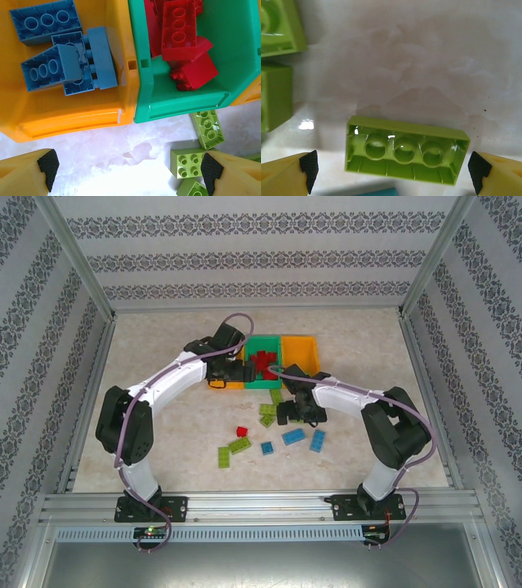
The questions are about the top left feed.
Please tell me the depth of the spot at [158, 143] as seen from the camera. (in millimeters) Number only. 217
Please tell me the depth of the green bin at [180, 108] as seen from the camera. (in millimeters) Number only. 181
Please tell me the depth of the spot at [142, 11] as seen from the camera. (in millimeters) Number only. 126
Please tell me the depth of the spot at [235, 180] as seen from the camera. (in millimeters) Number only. 66
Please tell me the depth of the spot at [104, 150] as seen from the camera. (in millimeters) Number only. 205
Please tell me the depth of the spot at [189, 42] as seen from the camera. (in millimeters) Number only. 154
